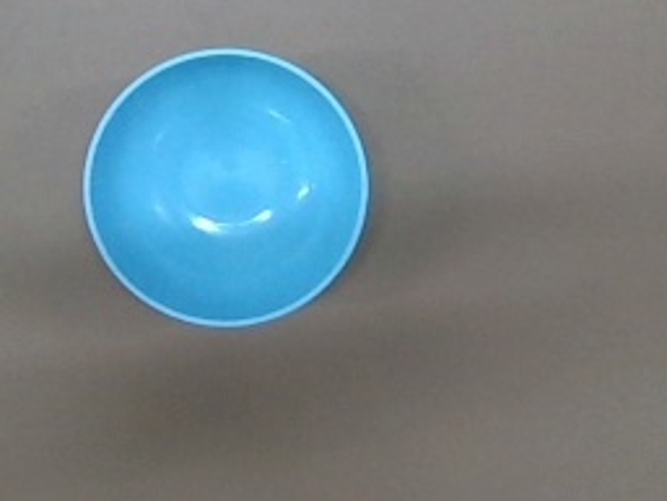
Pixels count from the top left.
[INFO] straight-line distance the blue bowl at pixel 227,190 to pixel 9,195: 12 cm
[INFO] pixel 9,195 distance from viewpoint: 52 cm
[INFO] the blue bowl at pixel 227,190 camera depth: 51 cm
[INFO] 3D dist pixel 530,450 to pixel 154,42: 30 cm
